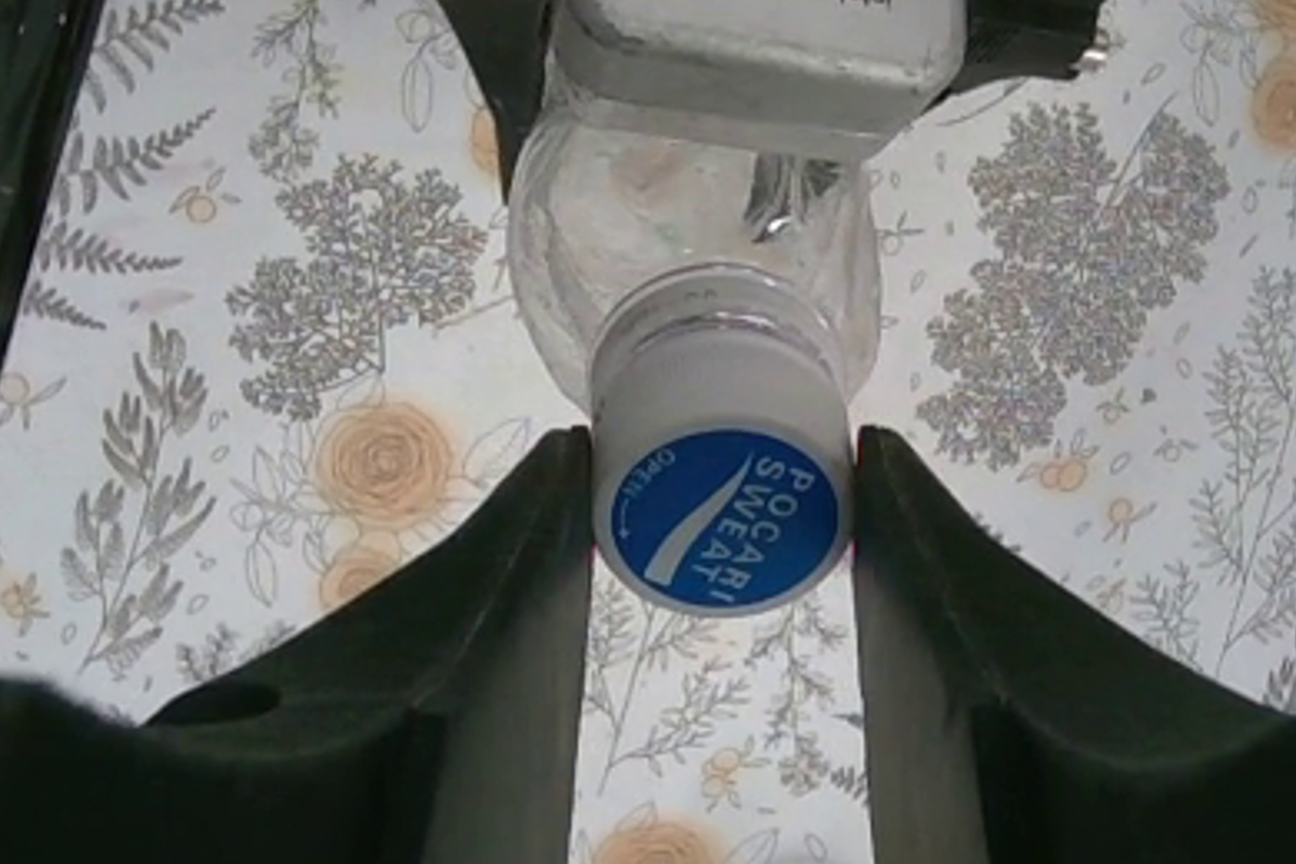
How wide is the pale whitish cap near (719, 410), for grasping purposes in cm? Roughly is fine. Format: JSON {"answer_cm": 3}
Measure longest side of the pale whitish cap near (719, 410). Report lengths in cm. Roughly is fine. Format: JSON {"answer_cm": 4}
Depth estimate for the pale whitish cap near (719, 410), please. Report lengths in cm. Roughly is fine. Format: JSON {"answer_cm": 14}
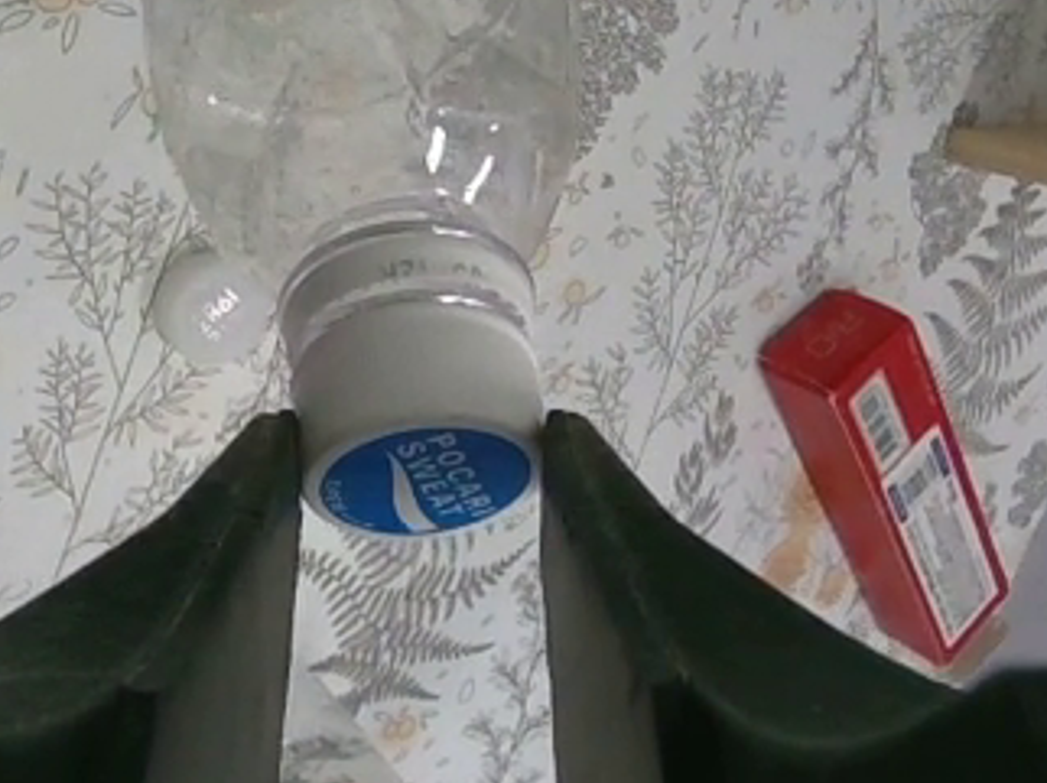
How wide is the red box near (847, 375), for grasping purposes in cm? Roughly is fine. Format: JSON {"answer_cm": 6}
Depth estimate for the red box near (847, 375), please. Report lengths in cm. Roughly is fine. Format: JSON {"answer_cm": 48}
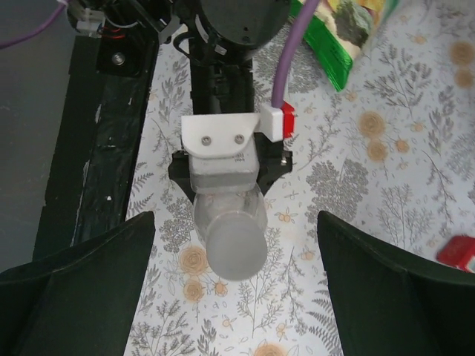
Depth estimate for the pale whitish cap near (236, 245), please. Report lengths in cm. Roughly is fine. Format: JSON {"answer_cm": 15}
